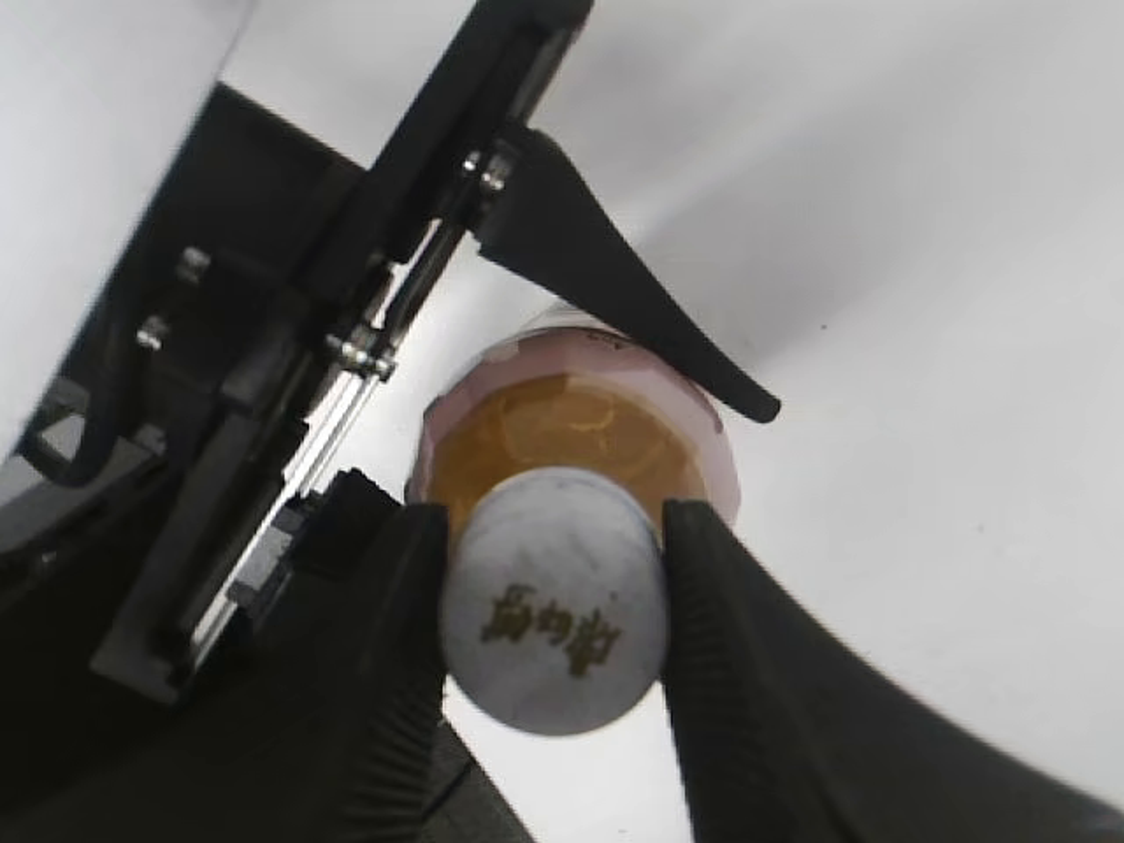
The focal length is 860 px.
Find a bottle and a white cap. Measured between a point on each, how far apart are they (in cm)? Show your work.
Bottle: pixel (555, 448), depth ≈ 14.7 cm
White cap: pixel (555, 596), depth ≈ 10.8 cm
Gap in the image plane ≈ 1.6 cm
Depth gap = 14.7 − 10.8 = 3.9 cm
Distance = √(gap in the image plane² + depth gap²) = √(1.6² + 3.9²) = 4.2 cm
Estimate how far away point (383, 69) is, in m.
0.310
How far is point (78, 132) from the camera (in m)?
0.082
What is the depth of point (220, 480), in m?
0.159
